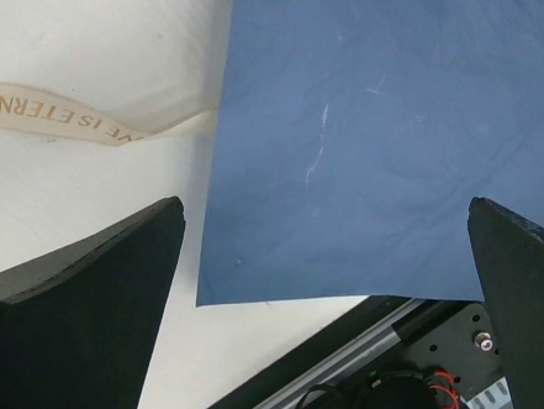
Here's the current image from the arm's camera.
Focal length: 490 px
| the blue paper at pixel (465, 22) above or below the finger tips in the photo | Above |
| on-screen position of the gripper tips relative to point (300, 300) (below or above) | Above |
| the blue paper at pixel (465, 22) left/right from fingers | Right by 8.8cm |
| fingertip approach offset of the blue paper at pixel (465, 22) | 17.7cm |
